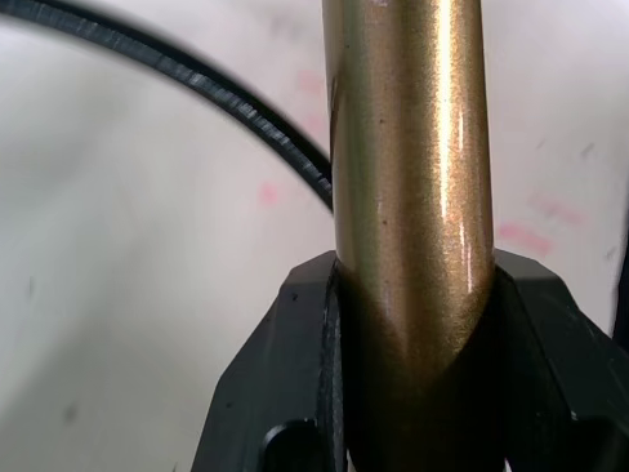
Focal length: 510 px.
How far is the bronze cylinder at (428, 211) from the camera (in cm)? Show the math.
Physical size ≈ 2.5 cm
Edge pixels: (335, 216), (490, 208)
Size in pixels = √((490 - 335)² + (216 - 208)²) = 155 px
Distance = focal length · physical size / size in pixels = 510 · 2.5 / 155 = 8.2 cm
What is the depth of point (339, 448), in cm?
6.5
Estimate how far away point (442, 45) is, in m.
0.08
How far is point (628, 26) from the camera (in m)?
0.28
